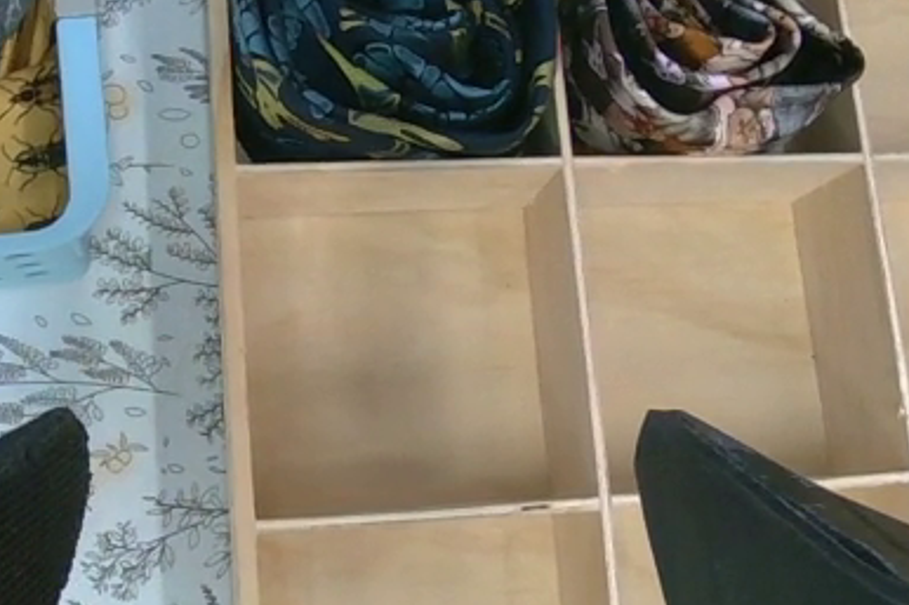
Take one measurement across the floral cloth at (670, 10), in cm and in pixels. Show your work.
Real size ≈ 7.8 cm
Edges: (561, 13), (806, 7)
Size in pixels = √((806 - 561)² + (13 - 7)²) = 245 px
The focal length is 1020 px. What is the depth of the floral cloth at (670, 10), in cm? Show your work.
Distance from the camera = focal length × real size / size in pixels = 1020 × 7.8 / 245 = 32.5 cm
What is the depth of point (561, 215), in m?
0.337
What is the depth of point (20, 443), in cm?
12.7
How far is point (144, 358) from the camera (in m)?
0.351
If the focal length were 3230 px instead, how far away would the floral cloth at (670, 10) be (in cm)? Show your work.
Distance from the camera = focal length × real size / size in pixels = 3230 × 7.8 / 245 = 102.8 cm
